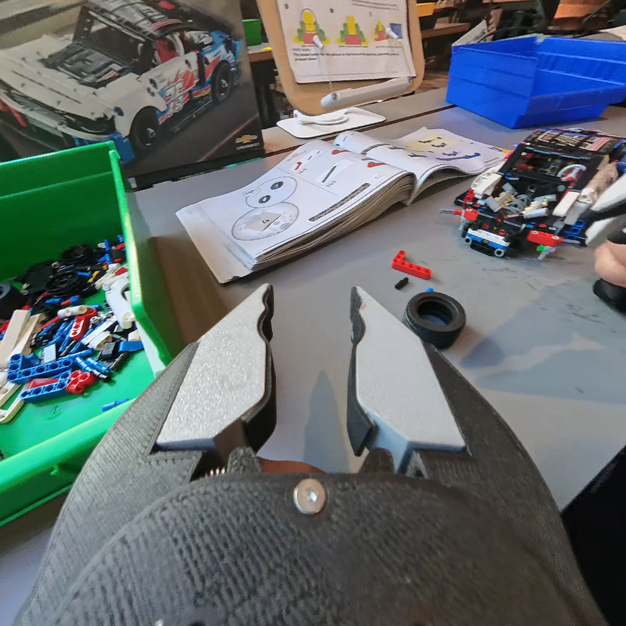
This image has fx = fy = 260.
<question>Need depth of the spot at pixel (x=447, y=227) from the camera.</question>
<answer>It's about 31.0 cm away.</answer>
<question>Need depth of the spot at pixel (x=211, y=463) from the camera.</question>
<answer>It's about 6.3 cm away.</answer>
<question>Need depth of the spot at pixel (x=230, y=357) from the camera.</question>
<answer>It's about 8.6 cm away.</answer>
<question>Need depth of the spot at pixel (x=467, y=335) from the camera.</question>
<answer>It's about 21.0 cm away.</answer>
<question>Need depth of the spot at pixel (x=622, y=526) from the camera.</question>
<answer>It's about 13.1 cm away.</answer>
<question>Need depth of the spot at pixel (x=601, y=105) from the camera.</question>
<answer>It's about 49.6 cm away.</answer>
